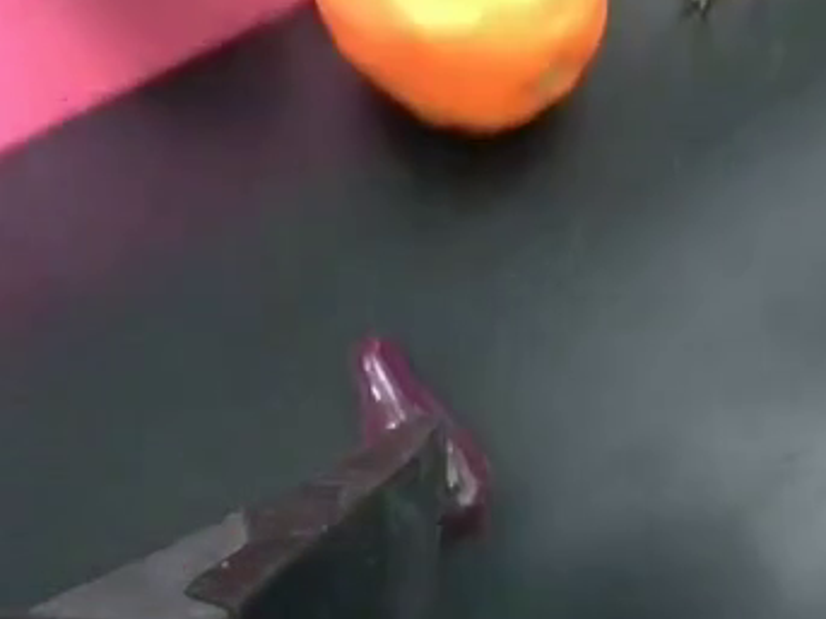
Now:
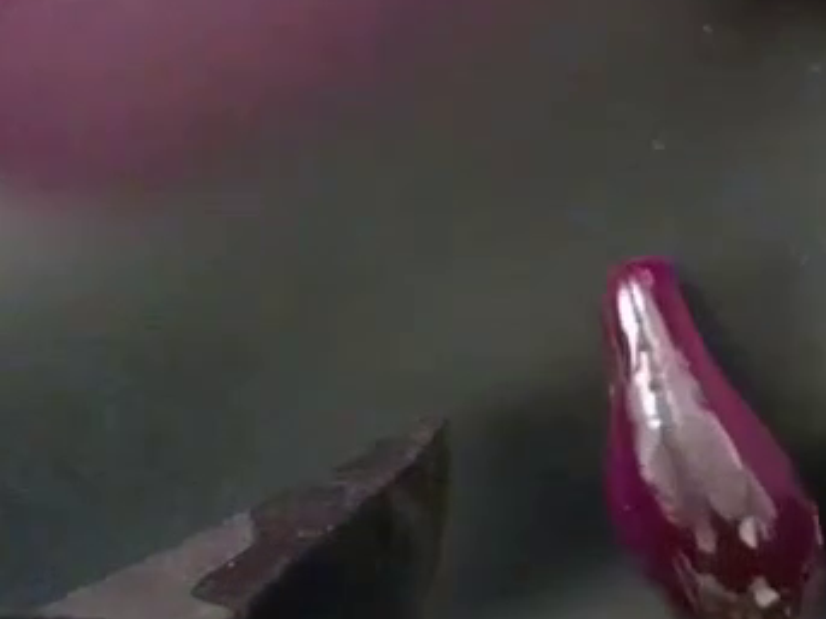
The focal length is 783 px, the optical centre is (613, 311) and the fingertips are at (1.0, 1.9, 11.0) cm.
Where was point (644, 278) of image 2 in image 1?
[371, 350]
